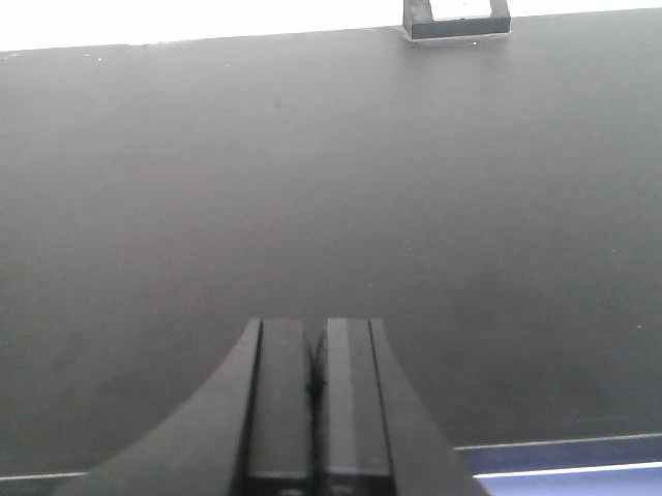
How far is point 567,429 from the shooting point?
0.874 ft

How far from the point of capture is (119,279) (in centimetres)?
35.5

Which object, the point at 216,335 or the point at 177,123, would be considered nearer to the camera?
the point at 216,335

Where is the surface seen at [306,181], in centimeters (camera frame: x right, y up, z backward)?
(-1.1, 3.9, -45.3)

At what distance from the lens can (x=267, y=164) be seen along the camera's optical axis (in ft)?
1.601

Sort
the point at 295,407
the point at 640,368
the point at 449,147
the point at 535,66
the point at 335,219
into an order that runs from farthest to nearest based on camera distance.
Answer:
the point at 535,66, the point at 449,147, the point at 335,219, the point at 640,368, the point at 295,407

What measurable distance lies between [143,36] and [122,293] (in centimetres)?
69.3

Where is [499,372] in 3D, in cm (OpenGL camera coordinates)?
(9.5, -7.8, -27.1)

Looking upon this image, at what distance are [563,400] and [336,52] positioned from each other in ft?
1.987

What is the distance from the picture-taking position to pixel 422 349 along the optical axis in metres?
0.283

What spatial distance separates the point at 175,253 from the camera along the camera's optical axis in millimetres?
374

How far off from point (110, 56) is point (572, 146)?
27.32 inches

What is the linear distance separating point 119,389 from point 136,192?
0.221 m

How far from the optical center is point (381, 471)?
0.072 m

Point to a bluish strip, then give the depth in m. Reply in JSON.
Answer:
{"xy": [579, 457], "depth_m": 0.269}

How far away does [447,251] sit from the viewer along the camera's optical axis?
0.356 metres

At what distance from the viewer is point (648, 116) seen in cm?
51.1

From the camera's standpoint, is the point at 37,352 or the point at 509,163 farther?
the point at 509,163
